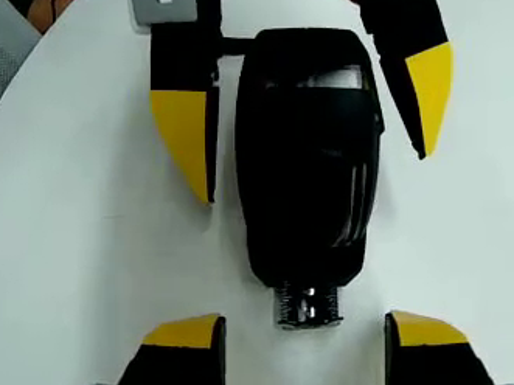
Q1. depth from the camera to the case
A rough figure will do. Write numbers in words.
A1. ninety millimetres

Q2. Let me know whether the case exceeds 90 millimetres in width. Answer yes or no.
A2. no

